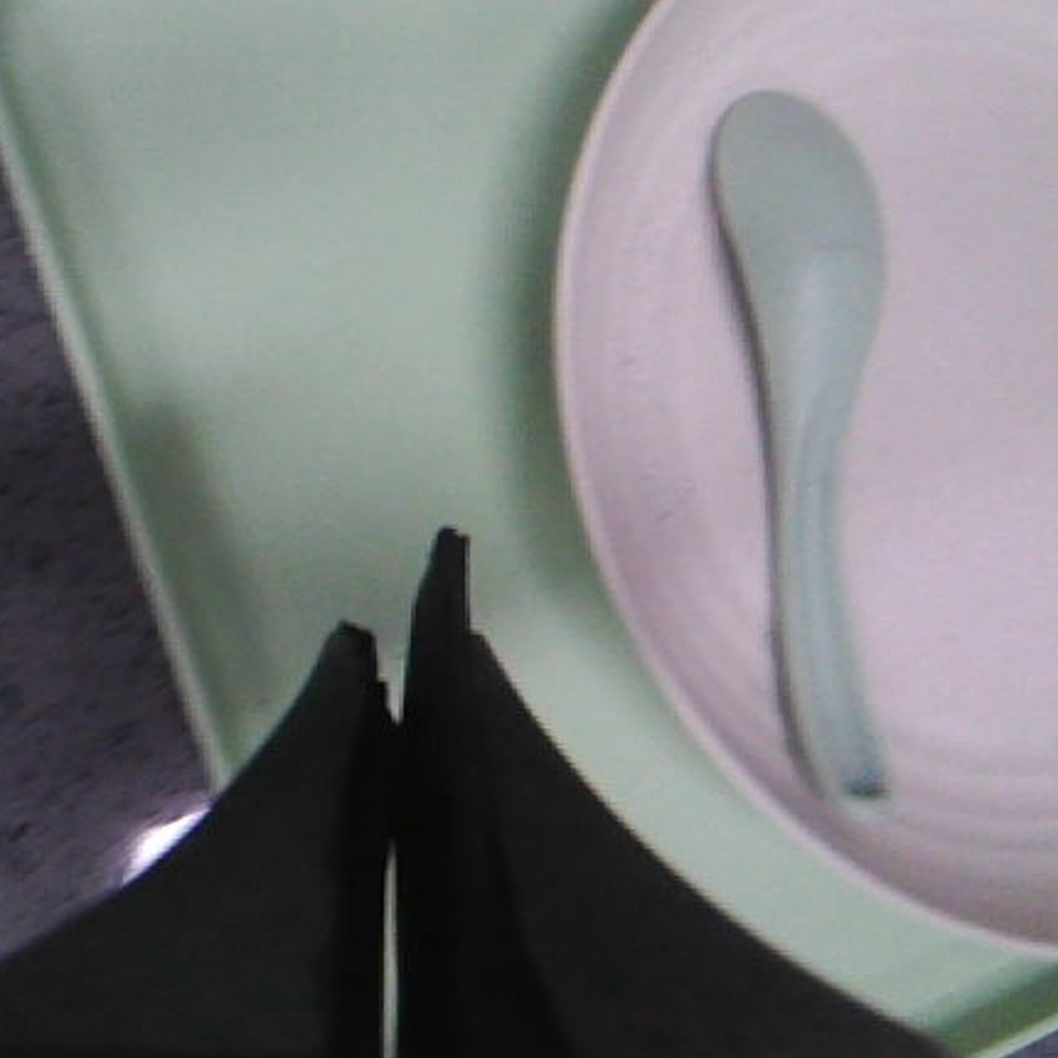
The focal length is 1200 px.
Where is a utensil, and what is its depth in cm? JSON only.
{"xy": [793, 185], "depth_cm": 24.1}
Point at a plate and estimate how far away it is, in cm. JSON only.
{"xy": [1000, 55], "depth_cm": 27.4}
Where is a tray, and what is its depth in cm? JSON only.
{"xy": [289, 129], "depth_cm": 23.0}
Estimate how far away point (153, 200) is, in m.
0.222
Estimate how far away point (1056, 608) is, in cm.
26.6
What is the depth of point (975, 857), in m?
0.254
